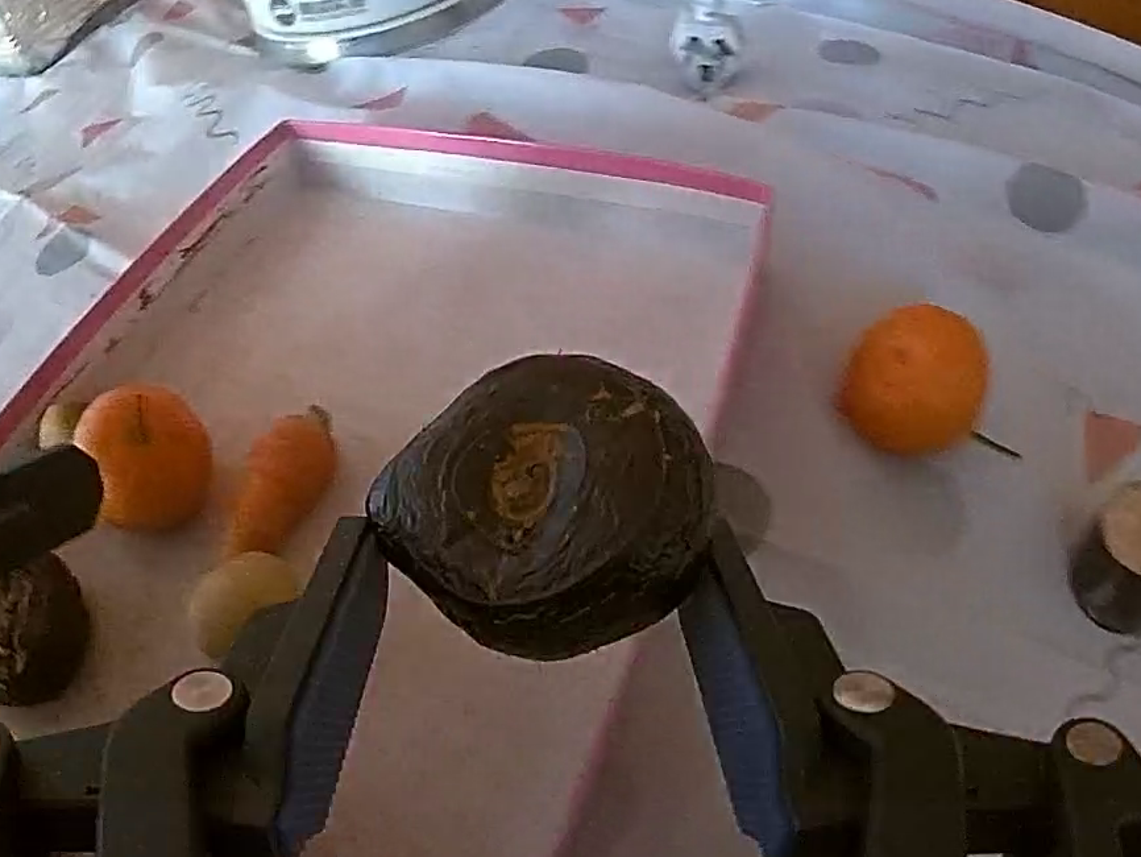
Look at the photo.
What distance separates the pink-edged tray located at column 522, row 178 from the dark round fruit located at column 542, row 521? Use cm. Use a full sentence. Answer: The vector from the pink-edged tray located at column 522, row 178 to the dark round fruit located at column 542, row 521 has a length of 18 centimetres.
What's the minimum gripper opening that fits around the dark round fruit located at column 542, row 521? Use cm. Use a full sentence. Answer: The dark round fruit located at column 542, row 521 is roughly 4 centimetres across.
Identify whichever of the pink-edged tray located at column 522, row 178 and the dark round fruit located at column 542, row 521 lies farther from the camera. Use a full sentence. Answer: Checking the pink-edged tray located at column 522, row 178 against the dark round fruit located at column 542, row 521, the farther from the camera turns out to be the pink-edged tray.
